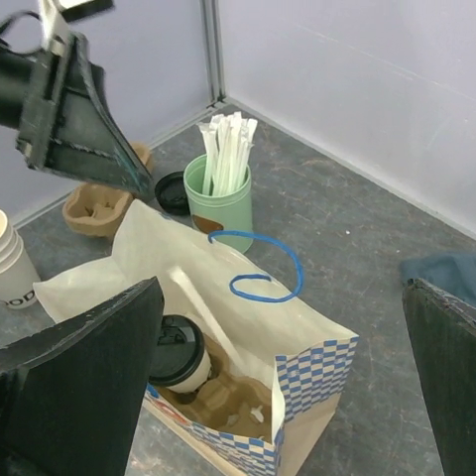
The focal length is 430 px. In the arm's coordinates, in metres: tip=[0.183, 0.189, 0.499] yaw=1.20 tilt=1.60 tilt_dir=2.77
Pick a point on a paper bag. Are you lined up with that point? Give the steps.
Paper bag: pixel (298, 366)
Going straight down, the gripper lands at: (277, 458)
Offset right in the picture: about 0.018 m
Offset up in the picture: about 0.080 m
Picture right, in the arm's axes = (cos(yaw), sin(yaw)) = (cos(1.20), sin(1.20)) = (0.362, 0.932)
Picture up, in the arm's axes = (-sin(yaw), cos(yaw)) = (-0.932, 0.362)
Move = offset right * picture right + offset up * picture up = 0.018 * (0.362, 0.932) + 0.080 * (-0.932, 0.362) = (-0.068, 0.046) m
New position = tip + move = (0.183, 0.189) + (-0.068, 0.046) = (0.115, 0.235) m
Length of the move = sqrt((-0.068)^2 + 0.046^2) = 0.082 m
Lined up (within 0.02 m)? 0.082 >= 0.02, so no
